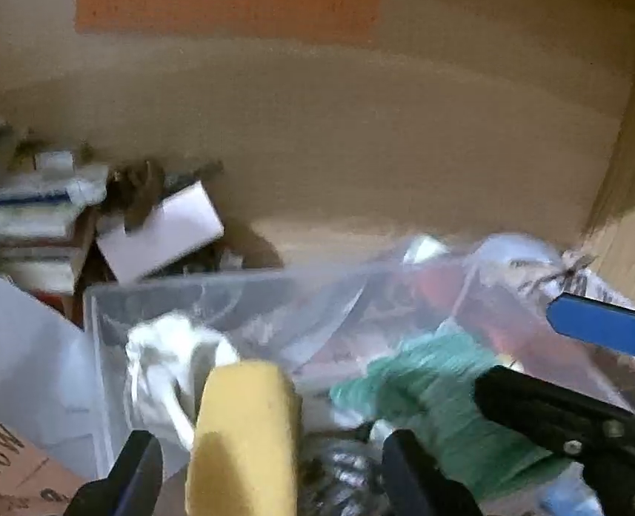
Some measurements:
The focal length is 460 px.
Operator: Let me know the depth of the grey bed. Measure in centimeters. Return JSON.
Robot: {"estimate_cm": null}
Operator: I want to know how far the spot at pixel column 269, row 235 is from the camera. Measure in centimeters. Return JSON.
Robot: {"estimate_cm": 36.8}
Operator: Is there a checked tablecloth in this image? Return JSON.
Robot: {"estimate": false}
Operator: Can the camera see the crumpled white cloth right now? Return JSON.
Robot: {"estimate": true}
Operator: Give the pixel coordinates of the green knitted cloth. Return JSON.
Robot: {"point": [437, 409]}
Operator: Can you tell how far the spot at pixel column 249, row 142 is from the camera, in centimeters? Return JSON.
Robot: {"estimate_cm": 32.3}
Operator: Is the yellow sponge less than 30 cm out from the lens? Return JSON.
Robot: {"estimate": true}
